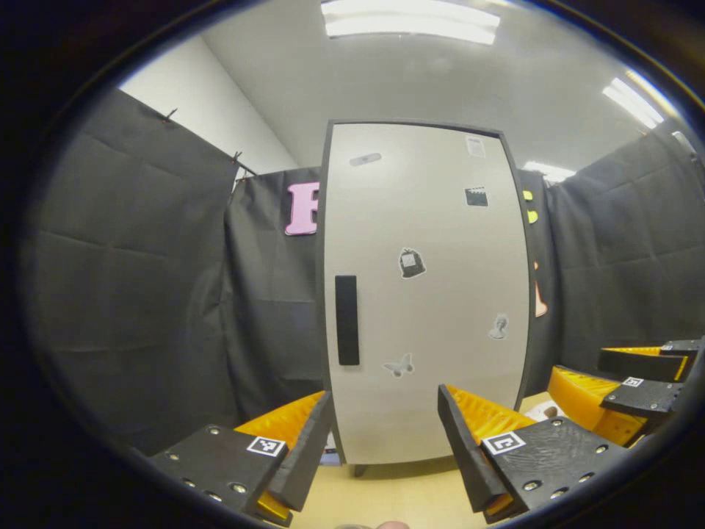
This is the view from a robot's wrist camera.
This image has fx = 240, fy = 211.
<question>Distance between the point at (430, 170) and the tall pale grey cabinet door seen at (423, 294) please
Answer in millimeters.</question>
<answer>266 millimeters.</answer>
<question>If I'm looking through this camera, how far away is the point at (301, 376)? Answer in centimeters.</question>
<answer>95.5 centimeters.</answer>
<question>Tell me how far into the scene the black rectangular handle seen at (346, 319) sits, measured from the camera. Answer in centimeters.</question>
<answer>37.4 centimeters.</answer>
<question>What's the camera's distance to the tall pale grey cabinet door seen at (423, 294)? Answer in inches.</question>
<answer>14.6 inches.</answer>
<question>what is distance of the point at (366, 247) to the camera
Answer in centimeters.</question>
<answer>39.0 centimeters.</answer>
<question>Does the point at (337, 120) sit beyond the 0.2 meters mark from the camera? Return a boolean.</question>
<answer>True</answer>
